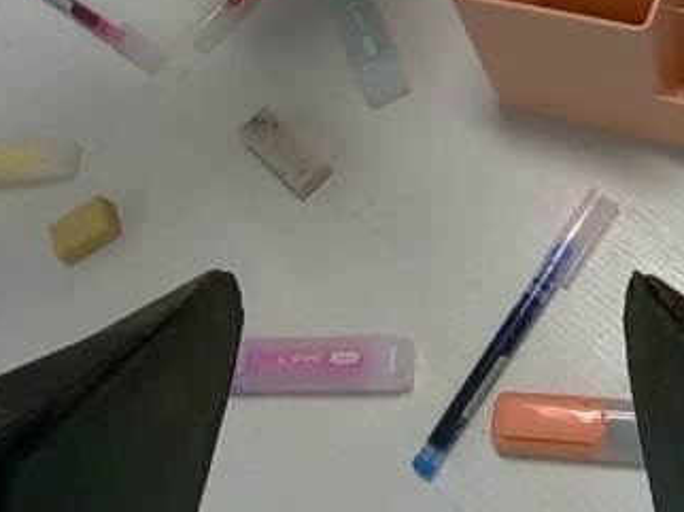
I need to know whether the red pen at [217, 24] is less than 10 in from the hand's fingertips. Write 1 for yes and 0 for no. 0
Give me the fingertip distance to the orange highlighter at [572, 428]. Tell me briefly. That's about 7.4 in.
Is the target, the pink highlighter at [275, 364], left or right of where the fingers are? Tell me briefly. Hmm, left.
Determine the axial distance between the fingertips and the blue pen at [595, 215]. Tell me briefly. The blue pen at [595, 215] is 5.7 in ahead.
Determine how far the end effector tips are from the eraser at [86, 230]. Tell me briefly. That's about 13.3 in.
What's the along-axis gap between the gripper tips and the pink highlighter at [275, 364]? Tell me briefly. 3.7 in ahead.
